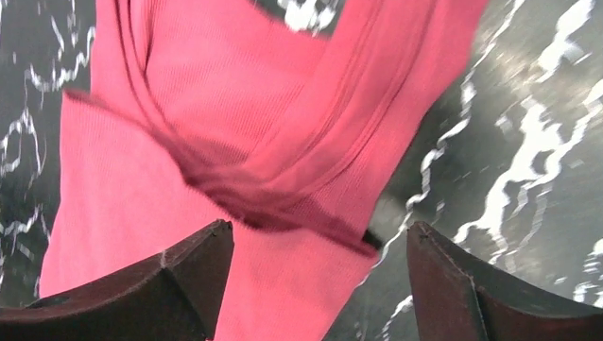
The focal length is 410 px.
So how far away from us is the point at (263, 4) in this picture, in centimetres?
I'd say 21.2 centimetres.
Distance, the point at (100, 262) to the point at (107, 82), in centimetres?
I'd say 10.8 centimetres.
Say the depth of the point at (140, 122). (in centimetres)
That's 24.9 centimetres.
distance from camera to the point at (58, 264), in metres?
About 0.279 metres.
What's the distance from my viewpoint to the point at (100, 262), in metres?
Roughly 0.260 metres from the viewpoint.
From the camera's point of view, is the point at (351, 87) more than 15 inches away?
no
